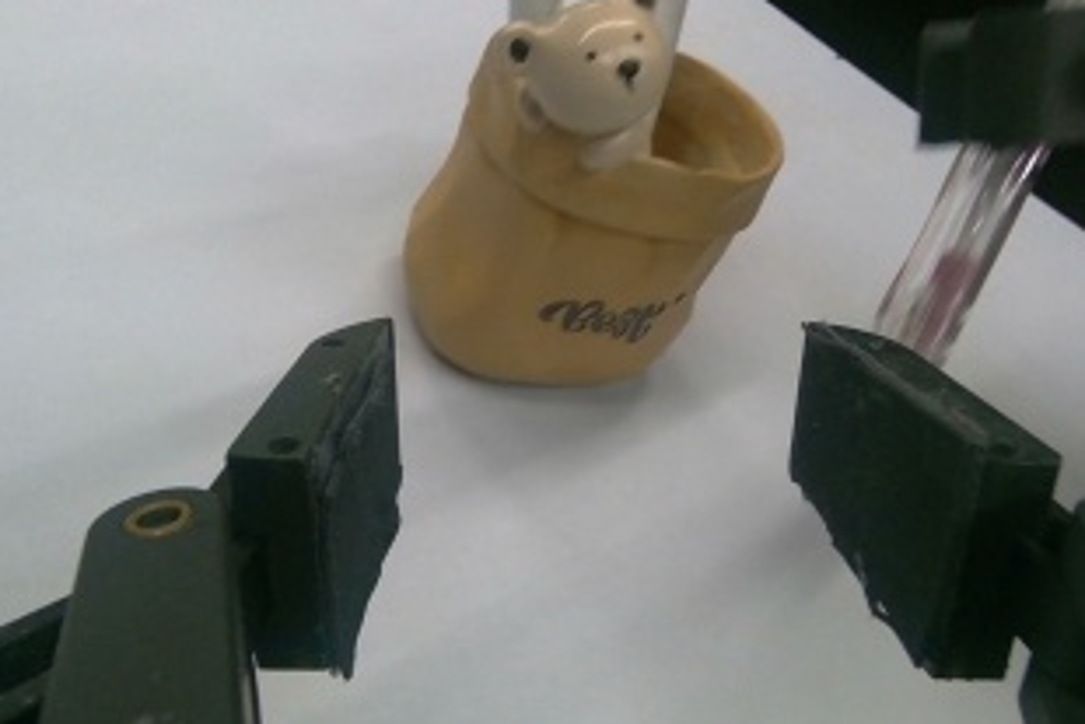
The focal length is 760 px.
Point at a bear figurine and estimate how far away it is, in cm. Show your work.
Location: (586, 61)
Endpoints: (570, 9), (623, 161)
Span in the image = √((623 - 570)² + (161 - 9)²) = 161 px
Real span ≈ 3.2 cm
Depth = focal length · real span / span in the image = 760 · 3.2 / 161 = 15.1 cm
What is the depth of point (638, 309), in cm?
19.5
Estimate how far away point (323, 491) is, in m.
0.07
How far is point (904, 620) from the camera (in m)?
0.08
